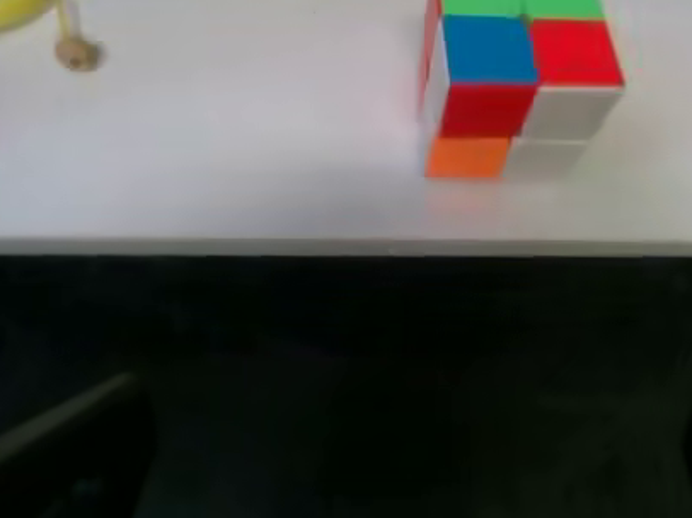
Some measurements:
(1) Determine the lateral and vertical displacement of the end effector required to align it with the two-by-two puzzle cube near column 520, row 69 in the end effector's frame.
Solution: right: 2.6 centimetres / up: 3.6 centimetres
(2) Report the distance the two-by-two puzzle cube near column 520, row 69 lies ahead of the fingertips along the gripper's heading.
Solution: 8.5 centimetres
